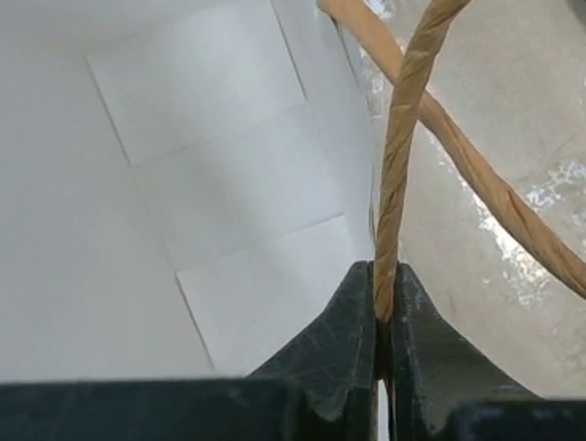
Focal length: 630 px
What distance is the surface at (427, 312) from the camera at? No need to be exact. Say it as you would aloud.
Eleven centimetres

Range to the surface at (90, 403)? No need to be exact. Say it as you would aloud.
Four centimetres

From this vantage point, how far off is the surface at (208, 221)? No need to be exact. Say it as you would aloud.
Forty-one centimetres

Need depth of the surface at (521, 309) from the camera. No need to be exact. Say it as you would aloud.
Thirty-nine centimetres

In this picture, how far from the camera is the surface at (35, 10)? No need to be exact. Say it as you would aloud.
Forty-one centimetres

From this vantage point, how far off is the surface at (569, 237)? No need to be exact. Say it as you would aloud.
Thirty-eight centimetres

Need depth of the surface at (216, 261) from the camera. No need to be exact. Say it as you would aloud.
Forty-two centimetres

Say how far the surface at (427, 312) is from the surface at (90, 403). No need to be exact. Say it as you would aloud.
Eight centimetres

